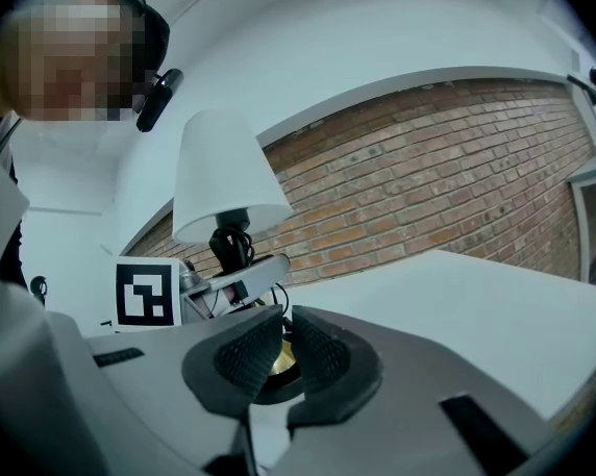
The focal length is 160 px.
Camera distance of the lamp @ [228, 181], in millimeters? 143 millimeters
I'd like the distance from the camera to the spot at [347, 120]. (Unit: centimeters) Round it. 59 centimeters
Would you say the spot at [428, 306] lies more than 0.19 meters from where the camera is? yes
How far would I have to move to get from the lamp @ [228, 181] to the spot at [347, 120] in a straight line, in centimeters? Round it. 72 centimeters
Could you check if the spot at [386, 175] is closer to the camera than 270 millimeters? no
